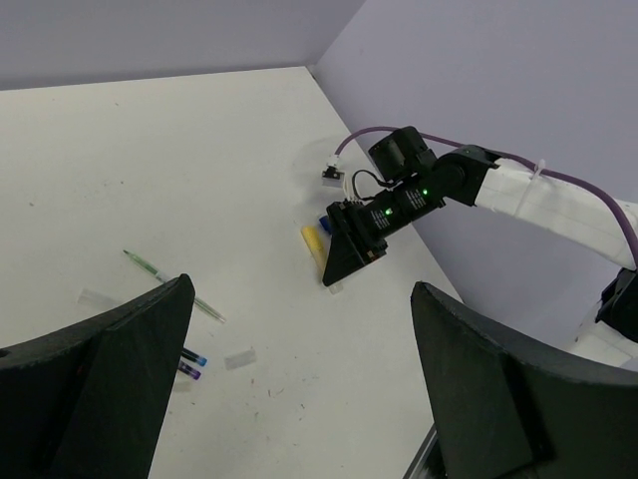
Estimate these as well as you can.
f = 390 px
<question>What is the distance between the camera and the yellow cap near (315, 239), in cm? No need to be exact.</question>
<answer>Estimated at 65 centimeters.</answer>
<question>What is the distance between the camera and the thin pale pen near (147, 266), in cm? No need to be exact.</question>
<answer>Estimated at 46 centimeters.</answer>
<question>What is the distance between the camera and point (492, 409), in cm? No need to be exact.</question>
<answer>Estimated at 8 centimeters.</answer>
